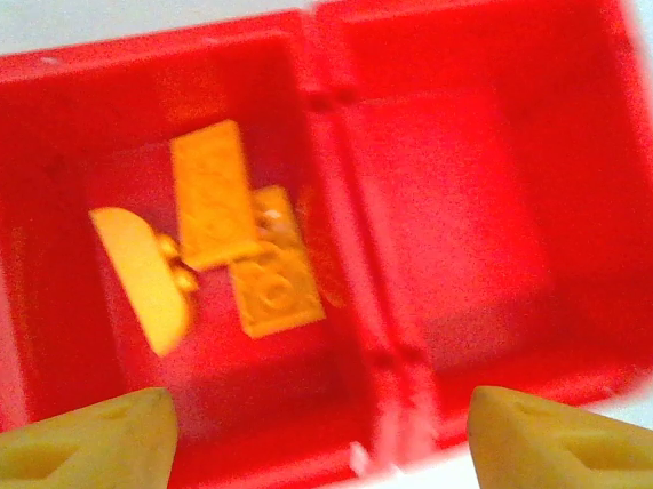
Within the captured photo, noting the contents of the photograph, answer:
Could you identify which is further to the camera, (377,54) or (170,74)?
(377,54)

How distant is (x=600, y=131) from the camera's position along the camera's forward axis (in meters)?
0.184

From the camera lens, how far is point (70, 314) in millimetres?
166

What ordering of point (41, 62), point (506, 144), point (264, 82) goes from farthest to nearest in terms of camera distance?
point (506, 144), point (264, 82), point (41, 62)

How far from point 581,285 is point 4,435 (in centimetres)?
22.4

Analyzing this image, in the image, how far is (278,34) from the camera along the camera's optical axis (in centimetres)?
14.9

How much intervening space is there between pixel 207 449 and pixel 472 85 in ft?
0.721

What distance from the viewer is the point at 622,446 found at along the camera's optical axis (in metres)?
0.070

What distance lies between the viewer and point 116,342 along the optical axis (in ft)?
0.663

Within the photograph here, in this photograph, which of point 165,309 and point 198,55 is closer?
point 198,55

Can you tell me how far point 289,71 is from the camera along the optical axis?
156 millimetres

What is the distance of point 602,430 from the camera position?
72mm

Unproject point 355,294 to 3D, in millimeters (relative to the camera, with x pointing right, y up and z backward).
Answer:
(9, -16, -146)

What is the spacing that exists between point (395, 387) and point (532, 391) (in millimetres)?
78

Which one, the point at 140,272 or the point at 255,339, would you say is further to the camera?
the point at 255,339

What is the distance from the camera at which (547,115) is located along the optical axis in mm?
211

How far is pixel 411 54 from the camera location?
188mm

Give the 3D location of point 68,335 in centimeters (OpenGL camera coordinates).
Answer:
(-9.5, -3.3, -16.1)

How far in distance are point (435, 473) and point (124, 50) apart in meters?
0.227

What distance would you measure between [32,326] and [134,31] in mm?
154

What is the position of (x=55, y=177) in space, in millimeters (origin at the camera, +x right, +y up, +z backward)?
(-110, 27, -179)

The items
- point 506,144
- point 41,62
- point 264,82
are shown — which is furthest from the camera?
point 506,144

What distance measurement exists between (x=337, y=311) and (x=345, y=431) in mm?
52
